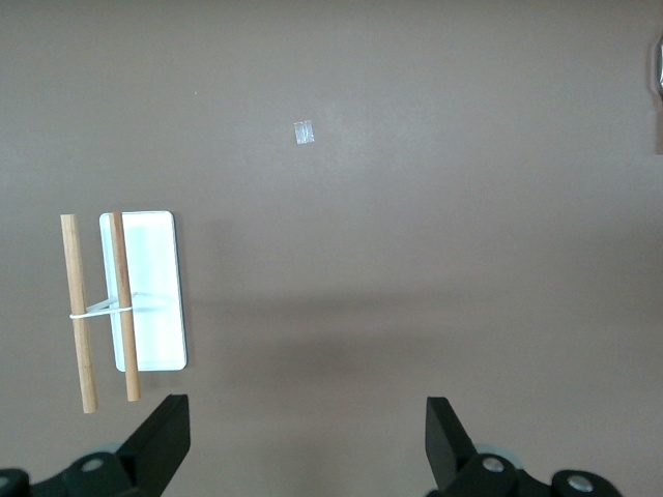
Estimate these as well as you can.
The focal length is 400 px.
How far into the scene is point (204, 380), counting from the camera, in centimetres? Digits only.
61.7
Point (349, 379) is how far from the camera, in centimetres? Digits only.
61.4
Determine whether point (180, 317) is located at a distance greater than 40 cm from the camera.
Yep.
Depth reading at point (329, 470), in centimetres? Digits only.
63.4
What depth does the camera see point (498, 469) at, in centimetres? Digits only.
10.1
